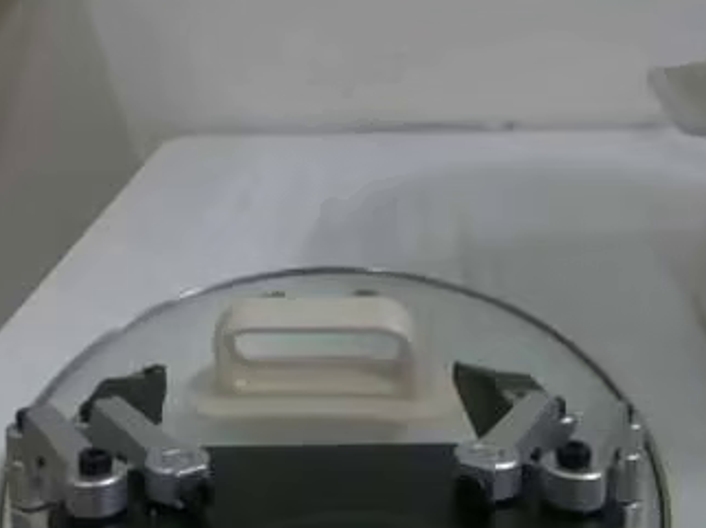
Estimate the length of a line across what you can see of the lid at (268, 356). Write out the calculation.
Real size ≈ 26.7 cm
Opposite edges: (80, 356), (584, 356)
Size in the image = 584 − 80 = 504 px
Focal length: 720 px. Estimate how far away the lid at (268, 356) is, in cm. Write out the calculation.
Depth = focal length × real size ÷ size in the image = 720 × 26.7 ÷ 504 = 38.1 cm
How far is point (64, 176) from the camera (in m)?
0.773
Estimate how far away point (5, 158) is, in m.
0.775
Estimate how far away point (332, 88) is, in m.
0.690
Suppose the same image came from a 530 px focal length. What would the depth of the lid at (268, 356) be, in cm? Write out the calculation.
Depth = focal length × real size ÷ size in the image = 530 × 26.7 ÷ 504 = 28.1 cm
